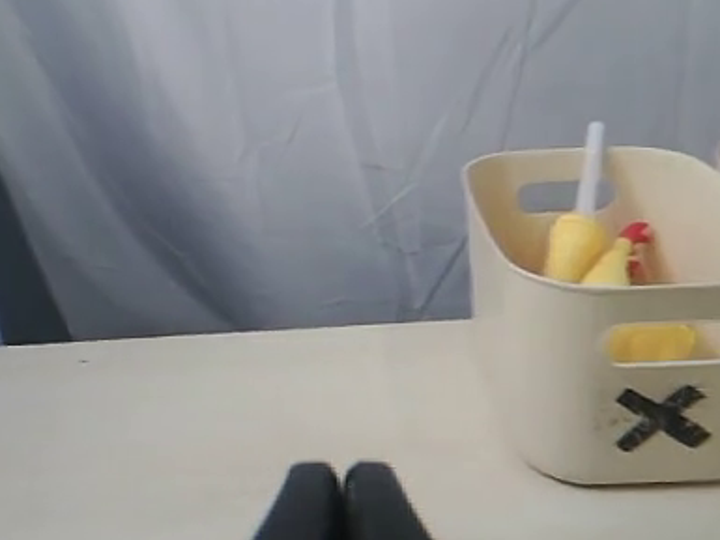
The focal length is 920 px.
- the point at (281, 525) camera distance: 9.6 cm
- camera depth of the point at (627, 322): 51.0 cm
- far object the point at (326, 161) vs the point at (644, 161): the point at (326, 161)
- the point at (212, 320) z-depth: 105.9 cm
